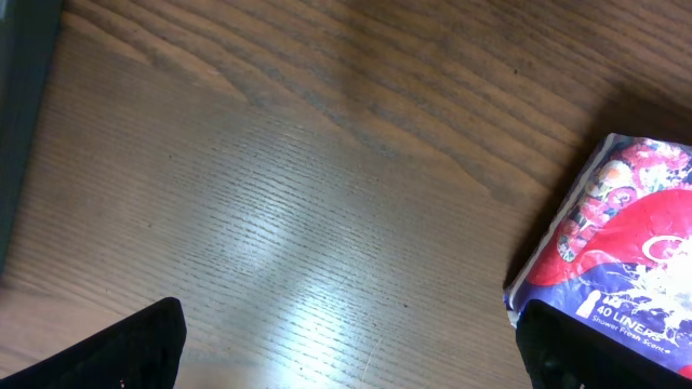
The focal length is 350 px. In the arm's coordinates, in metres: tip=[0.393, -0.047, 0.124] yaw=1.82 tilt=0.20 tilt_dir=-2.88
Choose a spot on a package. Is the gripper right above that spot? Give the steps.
Package: pixel (607, 270)
Spot straight below the gripper: (346, 196)
Gap right in the picture ≈ 0.131 m
Gap up in the picture ≈ -0.022 m
Picture right, in the arm's axes = (cos(yaw), sin(yaw)) = (cos(1.82), sin(1.82)) = (-0.247, 0.969)
Picture up, in the arm's axes = (-sin(yaw), cos(yaw)) = (-0.969, -0.247)
Move = gap right × picture right + gap up × picture up = 0.131 × (-0.247, 0.969) + (-0.022) × (-0.969, -0.247) = (-0.011, 0.132) m
Goal = tip + move = (0.393, -0.047) + (-0.011, 0.132) = (0.382, 0.085) m
Distance to move = √((-0.011)² + 0.132²) = 0.132 m
Lined up (within 0.02 m)? 0.132 ≥ 0.02, so no
